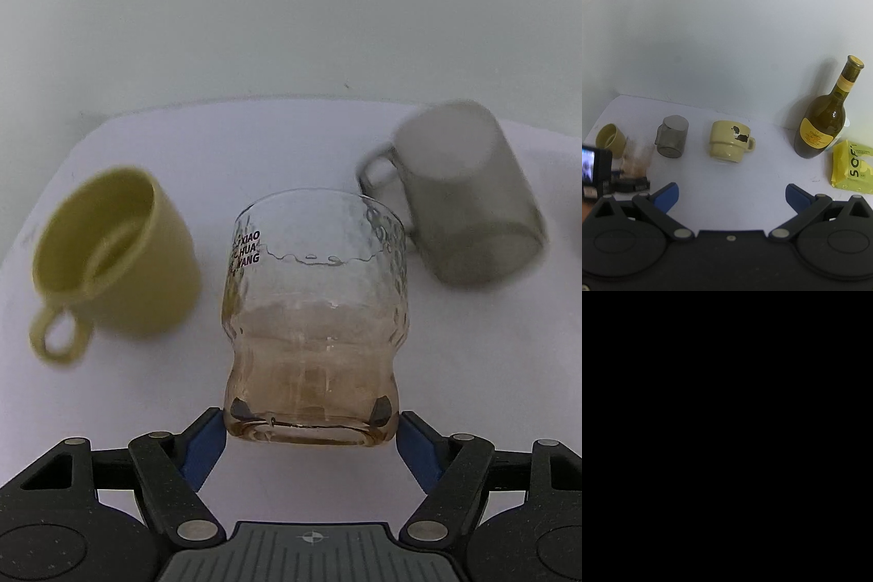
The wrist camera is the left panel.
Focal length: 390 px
From where the picture was taken, point 110,195 is about 21 cm away.
Of point 271,298 and point 258,61, the camera is closer to point 271,298.
Measured from the camera, point 15,504 is 6 cm away.
The distance of point 290,147 from point 110,195 is about 15 cm.
Going straight from point 271,298 to point 258,61 covers 27 cm.
From where the picture was taken, point 290,147 is about 29 cm away.
Measured from the camera, point 58,452 is 8 cm away.
A string stretched from point 142,485 to point 15,504 would measure 3 cm.
